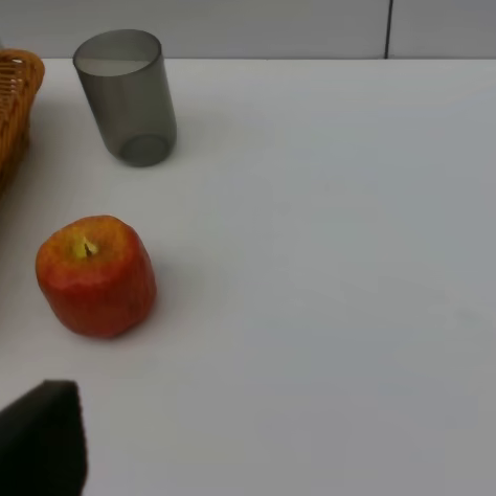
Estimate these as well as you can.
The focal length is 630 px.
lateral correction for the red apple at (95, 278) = Left.
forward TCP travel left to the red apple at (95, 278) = 256 millimetres.
